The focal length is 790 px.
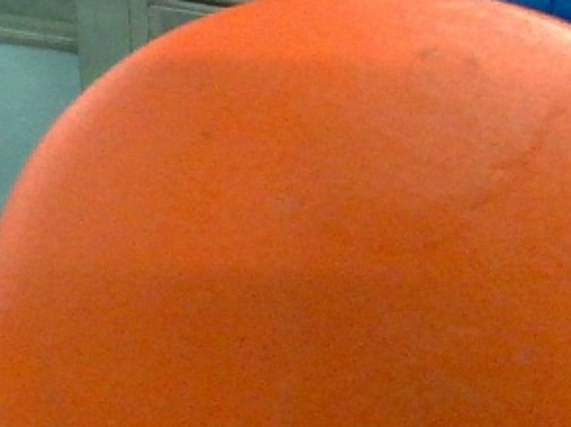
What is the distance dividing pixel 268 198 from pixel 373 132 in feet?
0.04

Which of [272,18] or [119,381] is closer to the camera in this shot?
[119,381]

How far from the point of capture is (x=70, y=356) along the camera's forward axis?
61 mm

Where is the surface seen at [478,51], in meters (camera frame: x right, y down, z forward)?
(0.019, -0.016, 0.080)

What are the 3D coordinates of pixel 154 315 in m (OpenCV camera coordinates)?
(-0.011, 0.008, 0.063)

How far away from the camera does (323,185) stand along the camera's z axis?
70 millimetres

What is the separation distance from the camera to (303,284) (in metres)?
0.07

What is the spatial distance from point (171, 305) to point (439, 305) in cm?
2.2

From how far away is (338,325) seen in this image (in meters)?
0.06

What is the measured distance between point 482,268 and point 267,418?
0.87 inches

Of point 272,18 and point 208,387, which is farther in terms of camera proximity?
point 272,18

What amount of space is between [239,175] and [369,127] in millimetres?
13

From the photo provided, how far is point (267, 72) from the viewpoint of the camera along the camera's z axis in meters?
0.08

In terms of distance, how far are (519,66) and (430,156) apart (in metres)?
0.01

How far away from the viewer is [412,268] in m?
0.07

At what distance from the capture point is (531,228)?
6.9 cm

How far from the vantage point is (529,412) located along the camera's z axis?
61 millimetres

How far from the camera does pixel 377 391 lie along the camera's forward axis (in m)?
0.06

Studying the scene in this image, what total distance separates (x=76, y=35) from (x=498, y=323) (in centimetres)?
68.5

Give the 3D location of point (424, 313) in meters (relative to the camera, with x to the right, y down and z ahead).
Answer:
(0.011, 0.008, 0.064)
